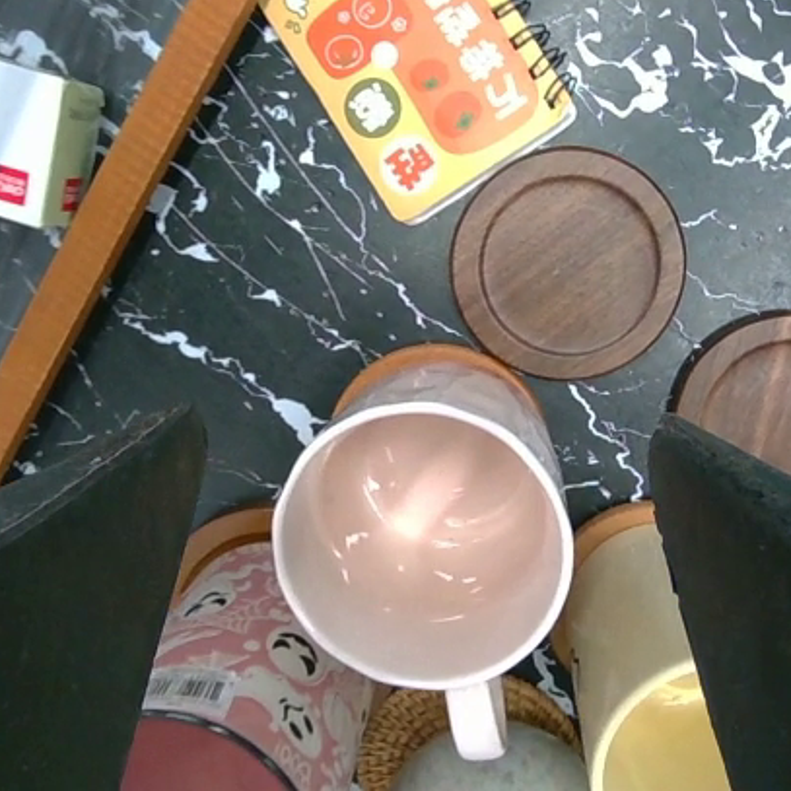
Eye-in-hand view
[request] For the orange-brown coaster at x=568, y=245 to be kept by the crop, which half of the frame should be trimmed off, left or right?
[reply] Left.
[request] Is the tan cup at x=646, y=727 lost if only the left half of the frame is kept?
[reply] Yes.
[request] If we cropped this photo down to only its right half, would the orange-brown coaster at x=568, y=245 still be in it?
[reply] Yes.
